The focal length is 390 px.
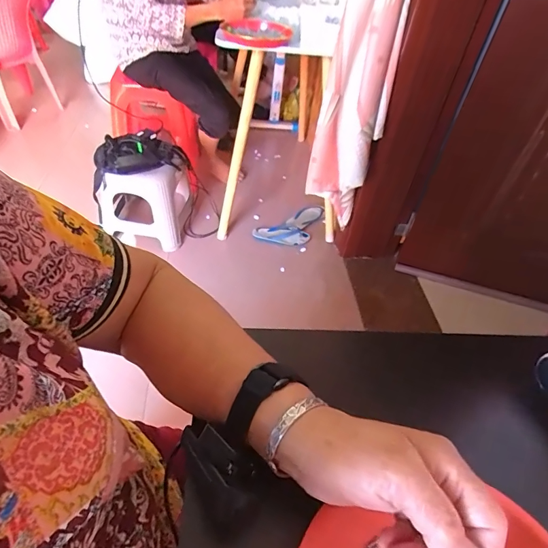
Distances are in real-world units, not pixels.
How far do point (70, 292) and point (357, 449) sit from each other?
216 millimetres

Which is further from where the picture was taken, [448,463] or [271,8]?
[271,8]

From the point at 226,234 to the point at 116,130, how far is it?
58.4cm

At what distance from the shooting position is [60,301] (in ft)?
0.880

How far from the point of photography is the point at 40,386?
0.212 meters

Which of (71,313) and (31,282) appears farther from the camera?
(71,313)

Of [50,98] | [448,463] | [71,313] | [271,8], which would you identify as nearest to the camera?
[448,463]

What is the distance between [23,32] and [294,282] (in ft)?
5.642

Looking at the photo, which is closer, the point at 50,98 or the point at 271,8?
the point at 271,8

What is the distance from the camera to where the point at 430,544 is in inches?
7.58

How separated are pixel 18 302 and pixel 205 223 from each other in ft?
4.953

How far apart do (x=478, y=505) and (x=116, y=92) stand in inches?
66.86

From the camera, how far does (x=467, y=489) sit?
0.204 meters

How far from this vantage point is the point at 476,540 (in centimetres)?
19.8

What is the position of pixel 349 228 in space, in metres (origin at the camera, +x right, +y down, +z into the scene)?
(0.362, -0.219, 1.848)

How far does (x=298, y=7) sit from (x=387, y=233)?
99.5 centimetres

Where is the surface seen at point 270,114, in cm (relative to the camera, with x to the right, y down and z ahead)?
(-1.9, -98.9, 239.9)

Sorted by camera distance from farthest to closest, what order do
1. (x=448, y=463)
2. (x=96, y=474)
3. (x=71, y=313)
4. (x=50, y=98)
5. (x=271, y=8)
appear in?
(x=50, y=98)
(x=271, y=8)
(x=71, y=313)
(x=96, y=474)
(x=448, y=463)

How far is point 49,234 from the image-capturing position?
0.257 metres

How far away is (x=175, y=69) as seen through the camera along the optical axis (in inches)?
57.13

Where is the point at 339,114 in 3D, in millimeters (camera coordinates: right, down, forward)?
(199, -484, 1175)

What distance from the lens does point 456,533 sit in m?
0.191

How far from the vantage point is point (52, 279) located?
25.9cm
